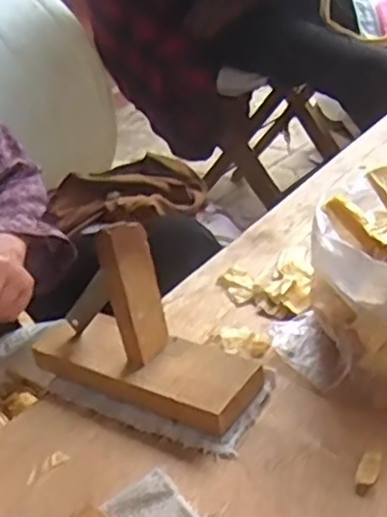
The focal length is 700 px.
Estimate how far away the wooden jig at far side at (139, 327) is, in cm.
48.9
